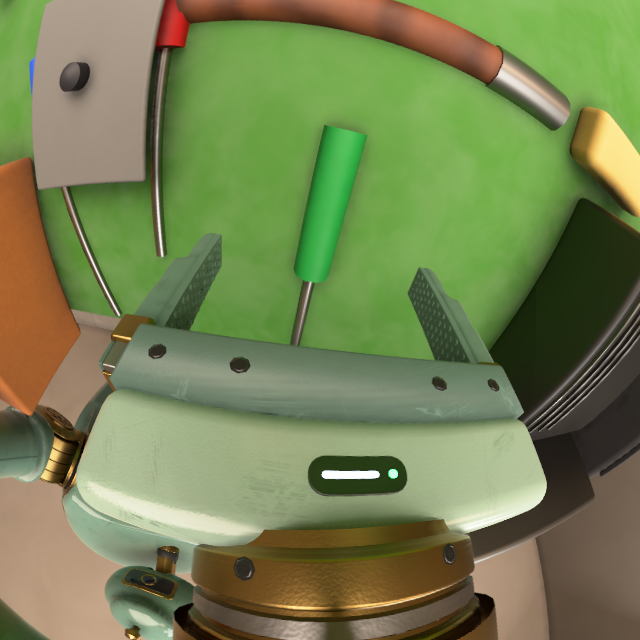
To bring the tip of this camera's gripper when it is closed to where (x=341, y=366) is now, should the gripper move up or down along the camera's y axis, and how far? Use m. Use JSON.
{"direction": "down", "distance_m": 0.042}

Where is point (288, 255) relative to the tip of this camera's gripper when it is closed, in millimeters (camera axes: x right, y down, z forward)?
(-25, -18, 54)

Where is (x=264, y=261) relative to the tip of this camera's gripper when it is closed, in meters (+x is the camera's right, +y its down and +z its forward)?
(-0.043, -0.014, 0.057)

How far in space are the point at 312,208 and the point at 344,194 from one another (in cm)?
2.3

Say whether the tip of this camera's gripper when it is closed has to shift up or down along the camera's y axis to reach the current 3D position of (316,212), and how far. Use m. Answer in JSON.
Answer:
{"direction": "up", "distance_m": 0.039}

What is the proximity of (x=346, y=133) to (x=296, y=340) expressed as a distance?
0.179m

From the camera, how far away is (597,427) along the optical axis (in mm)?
294

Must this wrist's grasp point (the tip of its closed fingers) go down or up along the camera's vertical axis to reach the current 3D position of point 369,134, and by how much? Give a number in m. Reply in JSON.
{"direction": "up", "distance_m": 0.086}

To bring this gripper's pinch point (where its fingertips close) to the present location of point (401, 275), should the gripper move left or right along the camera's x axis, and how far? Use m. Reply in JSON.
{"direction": "right", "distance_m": 0.066}

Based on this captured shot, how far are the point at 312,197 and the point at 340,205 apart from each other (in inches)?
0.74

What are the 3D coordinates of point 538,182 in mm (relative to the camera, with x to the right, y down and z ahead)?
(176, -111, 153)

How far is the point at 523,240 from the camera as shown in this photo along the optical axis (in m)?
0.189

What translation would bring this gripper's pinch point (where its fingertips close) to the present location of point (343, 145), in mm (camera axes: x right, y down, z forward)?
(13, -71, -10)

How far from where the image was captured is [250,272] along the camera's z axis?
0.212 m

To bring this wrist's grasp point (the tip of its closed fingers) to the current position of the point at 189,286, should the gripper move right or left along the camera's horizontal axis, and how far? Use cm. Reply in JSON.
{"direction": "left", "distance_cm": 5.2}

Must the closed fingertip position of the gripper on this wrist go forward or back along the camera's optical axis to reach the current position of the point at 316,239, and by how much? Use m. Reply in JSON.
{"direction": "forward", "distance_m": 0.031}

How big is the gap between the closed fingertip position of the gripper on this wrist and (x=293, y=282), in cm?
7.3

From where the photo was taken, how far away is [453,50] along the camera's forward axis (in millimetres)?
94

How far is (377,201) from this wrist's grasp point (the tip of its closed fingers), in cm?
6.9

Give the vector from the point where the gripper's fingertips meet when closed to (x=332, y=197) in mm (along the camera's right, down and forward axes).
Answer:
(7, -46, 12)
